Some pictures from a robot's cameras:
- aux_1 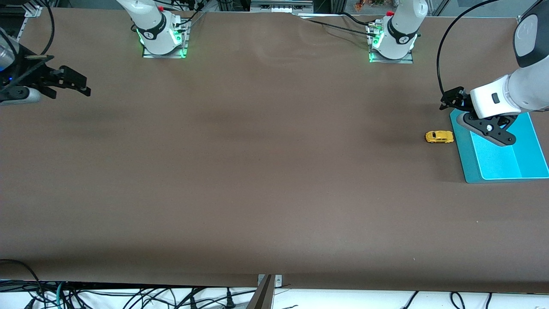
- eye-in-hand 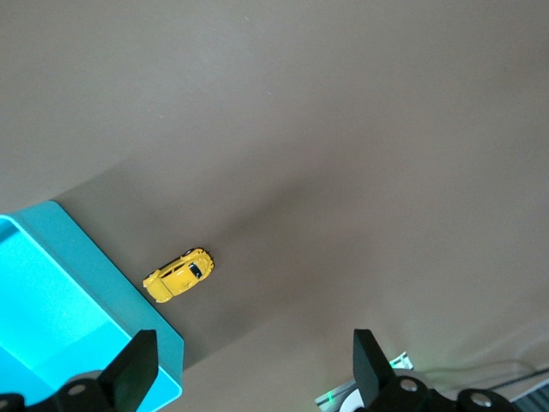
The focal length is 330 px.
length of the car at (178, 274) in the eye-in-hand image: 102 mm
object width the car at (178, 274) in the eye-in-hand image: 48 mm
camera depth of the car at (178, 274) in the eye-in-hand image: 470 mm
